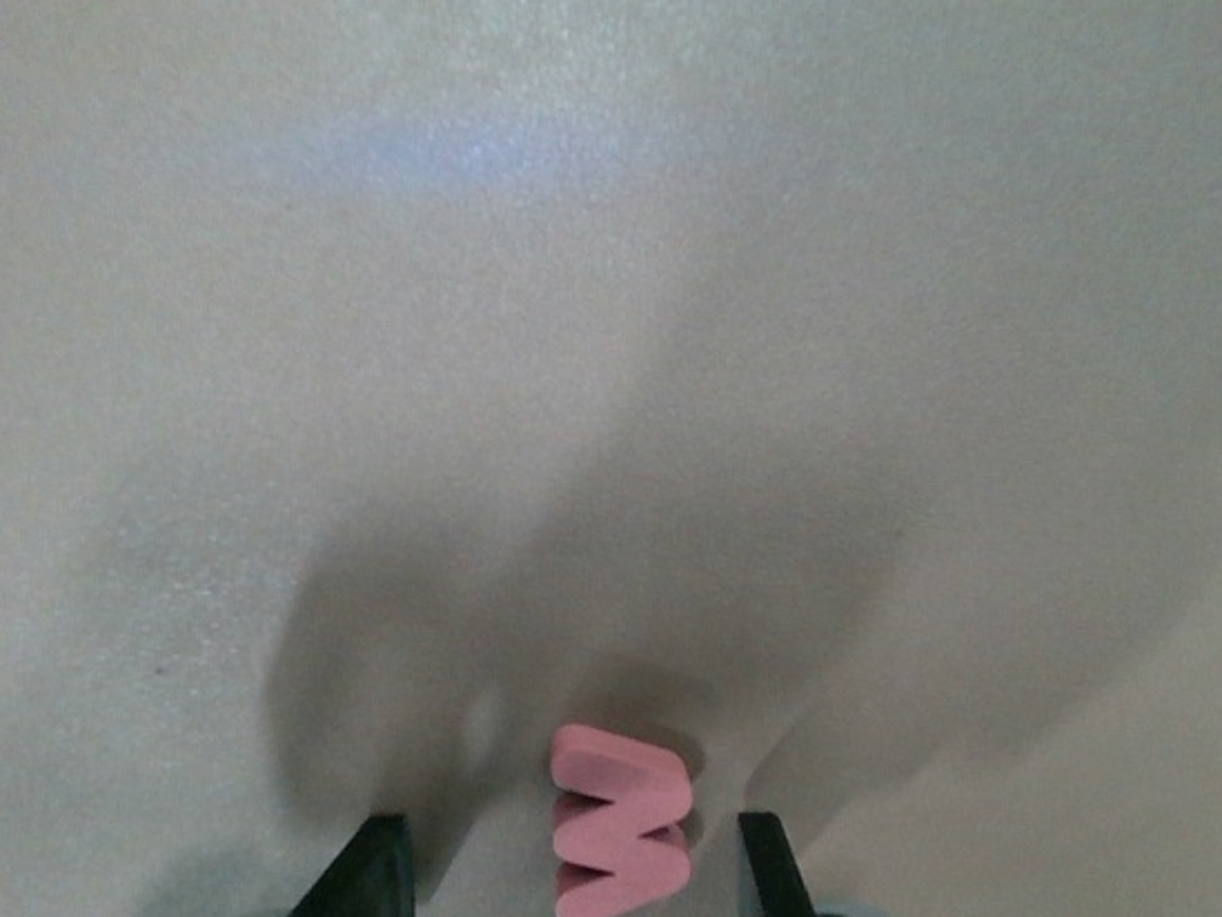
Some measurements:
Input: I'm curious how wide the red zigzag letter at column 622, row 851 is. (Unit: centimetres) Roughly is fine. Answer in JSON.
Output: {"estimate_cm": 2}
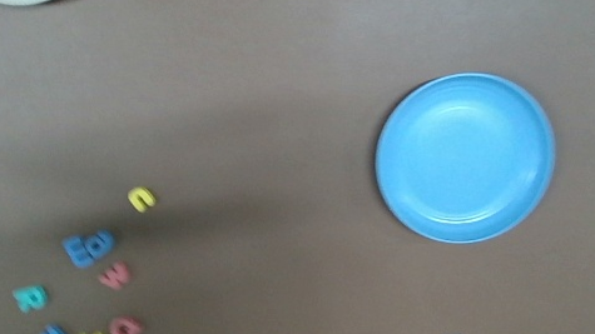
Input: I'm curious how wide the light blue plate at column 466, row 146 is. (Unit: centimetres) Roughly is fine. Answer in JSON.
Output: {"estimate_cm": 20}
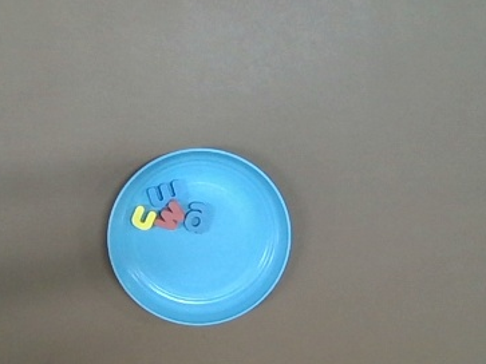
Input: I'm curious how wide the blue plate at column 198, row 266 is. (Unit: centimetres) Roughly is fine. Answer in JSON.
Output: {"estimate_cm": 20}
